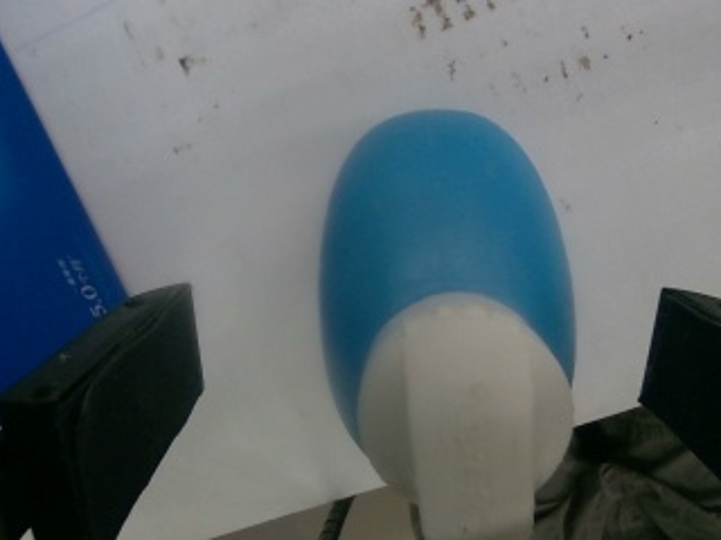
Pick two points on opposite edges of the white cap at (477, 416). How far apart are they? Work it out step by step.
Physical size ≈ 3.0 cm
Edges: (359, 416), (571, 416)
Size in pixels = 571 - 359 = 212 px
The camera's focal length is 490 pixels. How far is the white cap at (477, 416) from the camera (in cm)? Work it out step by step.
Depth = focal length · physical size / size in pixels = 490 · 3.0 / 212 = 6.9 cm
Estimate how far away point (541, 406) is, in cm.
6.8
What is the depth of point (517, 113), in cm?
24.1
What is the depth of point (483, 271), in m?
0.089
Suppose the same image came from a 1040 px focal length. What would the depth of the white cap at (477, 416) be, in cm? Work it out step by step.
Depth = focal length · physical size / size in pixels = 1040 · 3.0 / 212 = 14.7 cm
